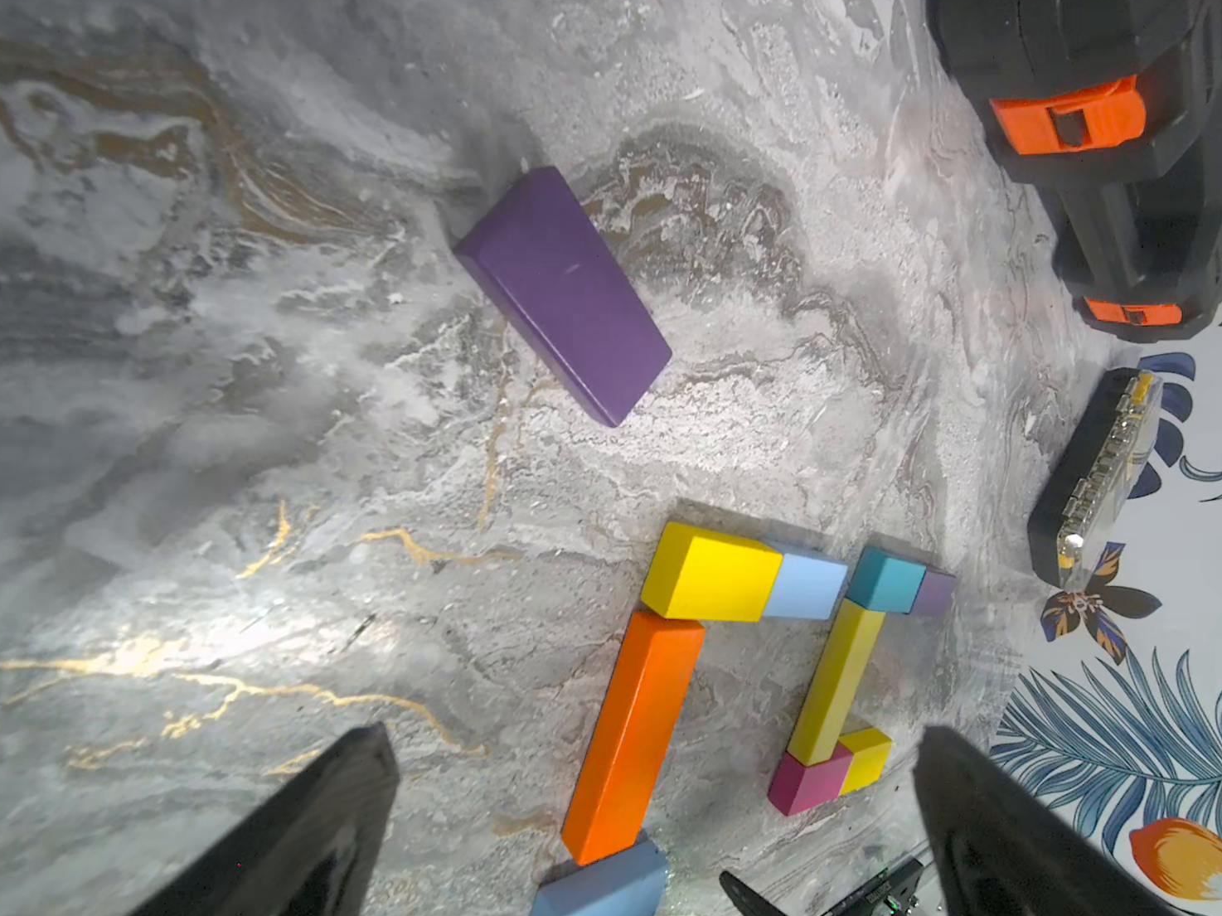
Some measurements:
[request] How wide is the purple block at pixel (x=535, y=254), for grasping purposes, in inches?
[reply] about 1.2 inches
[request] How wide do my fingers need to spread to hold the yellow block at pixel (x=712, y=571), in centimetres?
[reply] about 3.2 centimetres
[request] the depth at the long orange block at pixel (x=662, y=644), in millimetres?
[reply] about 201 millimetres
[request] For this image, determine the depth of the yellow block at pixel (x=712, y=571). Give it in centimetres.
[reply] about 20.6 centimetres
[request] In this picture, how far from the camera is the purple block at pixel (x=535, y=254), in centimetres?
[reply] about 13.1 centimetres
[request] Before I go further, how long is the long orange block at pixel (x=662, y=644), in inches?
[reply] about 3.7 inches
